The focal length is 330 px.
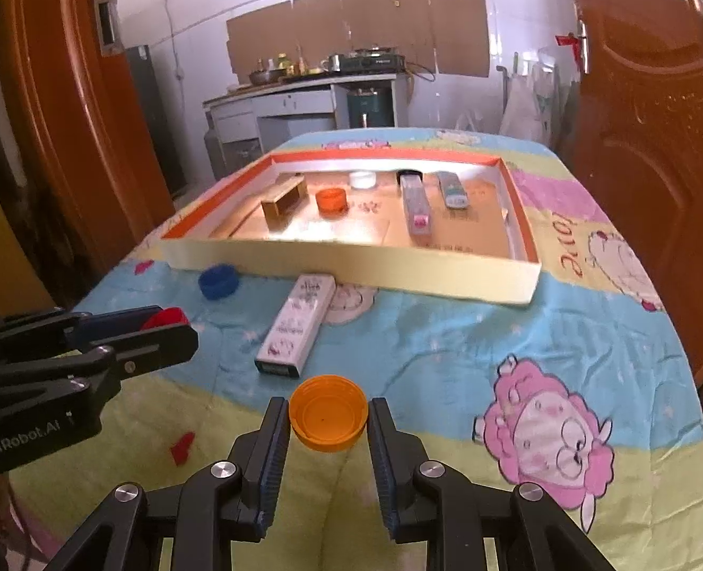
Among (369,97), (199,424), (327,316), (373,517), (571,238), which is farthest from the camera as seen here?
(369,97)

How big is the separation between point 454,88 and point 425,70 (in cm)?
20.7

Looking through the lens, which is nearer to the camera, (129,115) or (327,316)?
(327,316)

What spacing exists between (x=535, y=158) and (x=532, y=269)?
1.339 feet

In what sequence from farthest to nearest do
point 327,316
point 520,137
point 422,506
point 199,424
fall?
point 520,137 → point 327,316 → point 199,424 → point 422,506

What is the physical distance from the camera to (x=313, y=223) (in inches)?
11.74

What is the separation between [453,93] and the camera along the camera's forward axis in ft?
5.653

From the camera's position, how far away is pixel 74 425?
0.066 metres

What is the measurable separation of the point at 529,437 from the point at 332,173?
14.48 inches

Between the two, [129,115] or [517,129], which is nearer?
[129,115]

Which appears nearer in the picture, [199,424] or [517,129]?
[199,424]

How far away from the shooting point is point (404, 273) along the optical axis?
0.205m

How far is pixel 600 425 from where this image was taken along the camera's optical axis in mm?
120

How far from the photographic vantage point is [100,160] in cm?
27.3

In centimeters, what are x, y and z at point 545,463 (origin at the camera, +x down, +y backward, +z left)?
(7.6, -11.3, -8.9)

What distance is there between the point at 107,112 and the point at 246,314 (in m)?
0.308

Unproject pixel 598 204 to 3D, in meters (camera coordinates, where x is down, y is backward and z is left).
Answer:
(-0.251, -0.710, -0.696)

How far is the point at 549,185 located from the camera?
359mm

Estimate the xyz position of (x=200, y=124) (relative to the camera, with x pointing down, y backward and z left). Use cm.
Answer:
(-142.5, -236.2, 125.7)

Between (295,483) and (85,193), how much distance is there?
0.363 meters

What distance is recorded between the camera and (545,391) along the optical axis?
14.1cm

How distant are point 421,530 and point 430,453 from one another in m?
0.073

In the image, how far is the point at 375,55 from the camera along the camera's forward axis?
138.6cm
